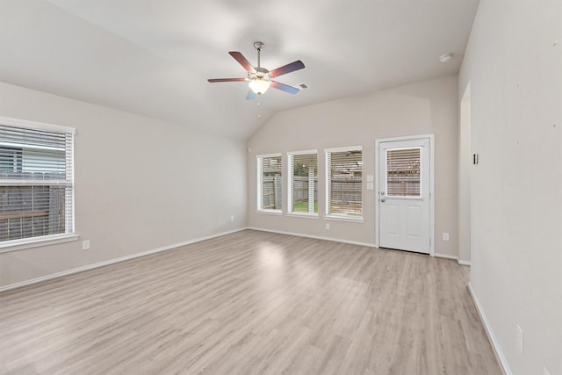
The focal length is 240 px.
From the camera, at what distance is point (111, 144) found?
393 cm

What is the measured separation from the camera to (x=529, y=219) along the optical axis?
1.25 meters

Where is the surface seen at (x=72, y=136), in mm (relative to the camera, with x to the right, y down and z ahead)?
(-3116, -761, 3518)

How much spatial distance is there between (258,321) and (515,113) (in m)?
2.54

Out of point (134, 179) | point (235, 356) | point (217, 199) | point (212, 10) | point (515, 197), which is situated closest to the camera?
point (515, 197)

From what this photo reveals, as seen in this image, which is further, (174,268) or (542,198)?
(174,268)

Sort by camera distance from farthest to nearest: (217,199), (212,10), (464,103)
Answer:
(217,199)
(464,103)
(212,10)

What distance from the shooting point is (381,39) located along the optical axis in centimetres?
298

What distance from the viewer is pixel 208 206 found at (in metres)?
5.65

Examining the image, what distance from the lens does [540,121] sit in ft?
3.78

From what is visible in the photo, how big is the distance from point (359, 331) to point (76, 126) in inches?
181

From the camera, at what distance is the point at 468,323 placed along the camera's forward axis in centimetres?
220

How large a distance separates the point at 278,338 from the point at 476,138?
279 centimetres

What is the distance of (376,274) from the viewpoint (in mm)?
3393

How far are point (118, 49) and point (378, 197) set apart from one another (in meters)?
4.79

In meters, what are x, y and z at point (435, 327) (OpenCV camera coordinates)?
(1.42, 1.28, 2.15)

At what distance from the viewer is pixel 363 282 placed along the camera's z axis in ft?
10.3

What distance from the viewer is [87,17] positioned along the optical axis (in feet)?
8.30

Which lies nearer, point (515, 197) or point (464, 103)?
point (515, 197)

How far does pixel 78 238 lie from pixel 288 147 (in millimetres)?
4399

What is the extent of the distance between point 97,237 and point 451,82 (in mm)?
6375

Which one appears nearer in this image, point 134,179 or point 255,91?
point 255,91

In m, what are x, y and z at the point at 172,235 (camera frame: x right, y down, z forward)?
(-2.25, 1.00, 4.88)
